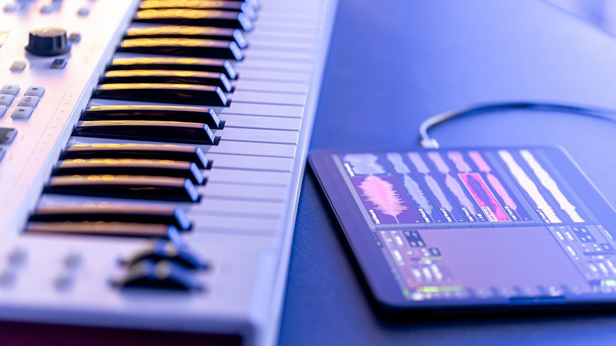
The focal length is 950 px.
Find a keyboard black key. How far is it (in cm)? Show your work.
Location: (114, 214)
Endpoints: (34, 212), (187, 216)
Size in pixels = √((187 − 34)² + (216 − 212)²) = 153 px
Real size ≈ 8.3 cm
Distance from the camera = focal length × real size ÷ size in pixels = 950 × 8.3 ÷ 153 = 51.5 cm
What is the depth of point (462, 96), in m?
0.715
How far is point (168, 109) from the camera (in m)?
0.600
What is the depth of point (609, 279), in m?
0.538
